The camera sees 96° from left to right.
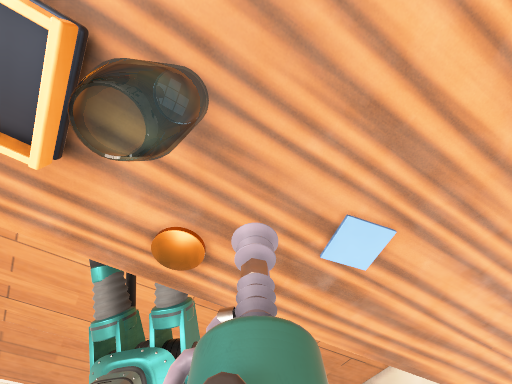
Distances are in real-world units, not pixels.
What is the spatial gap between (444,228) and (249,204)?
0.245 meters

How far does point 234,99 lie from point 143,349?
660 mm

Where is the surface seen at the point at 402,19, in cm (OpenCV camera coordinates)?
(11.9, -14.0, 18.7)

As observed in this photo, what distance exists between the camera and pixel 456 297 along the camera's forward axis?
0.348 meters

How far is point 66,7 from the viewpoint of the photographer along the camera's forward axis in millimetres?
179

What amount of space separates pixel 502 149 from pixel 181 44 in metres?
0.333

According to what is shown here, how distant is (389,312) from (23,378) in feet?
9.546

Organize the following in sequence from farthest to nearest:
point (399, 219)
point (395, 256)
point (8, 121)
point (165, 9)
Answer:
point (395, 256) → point (399, 219) → point (8, 121) → point (165, 9)

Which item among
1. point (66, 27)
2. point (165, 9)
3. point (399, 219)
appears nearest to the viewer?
point (66, 27)

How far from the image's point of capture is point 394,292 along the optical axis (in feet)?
1.115

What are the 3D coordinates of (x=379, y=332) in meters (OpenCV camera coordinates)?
(0.207, 0.236, 0.385)

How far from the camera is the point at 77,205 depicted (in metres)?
0.262

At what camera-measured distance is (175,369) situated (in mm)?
73

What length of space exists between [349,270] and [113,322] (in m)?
0.653

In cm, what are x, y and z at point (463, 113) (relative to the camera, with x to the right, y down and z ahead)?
(20.1, -7.6, 22.2)

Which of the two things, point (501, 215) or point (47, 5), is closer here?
point (47, 5)

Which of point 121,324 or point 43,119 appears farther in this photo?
point 121,324

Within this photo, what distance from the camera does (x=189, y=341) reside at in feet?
2.024

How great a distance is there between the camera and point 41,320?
5.037 feet

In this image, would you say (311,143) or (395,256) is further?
(395,256)

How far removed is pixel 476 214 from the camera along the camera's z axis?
27.8 centimetres

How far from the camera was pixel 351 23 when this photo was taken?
0.187 m

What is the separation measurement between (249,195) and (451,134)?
0.215 meters
